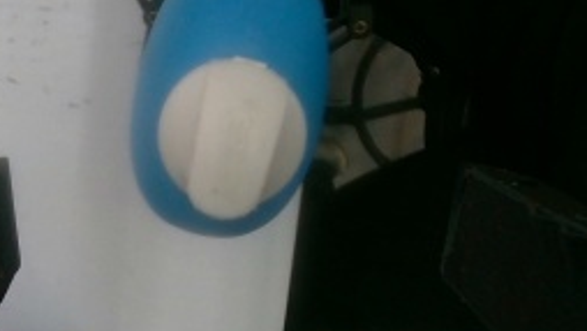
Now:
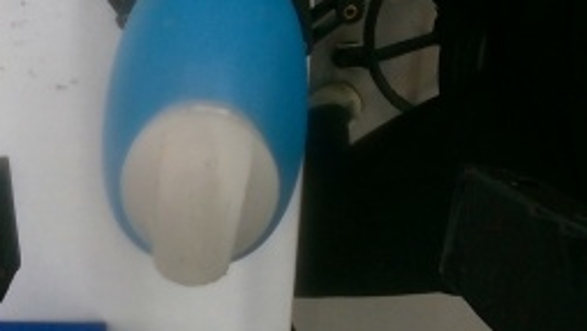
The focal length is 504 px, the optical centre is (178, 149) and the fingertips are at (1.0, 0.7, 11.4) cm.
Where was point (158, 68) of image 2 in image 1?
[199, 30]
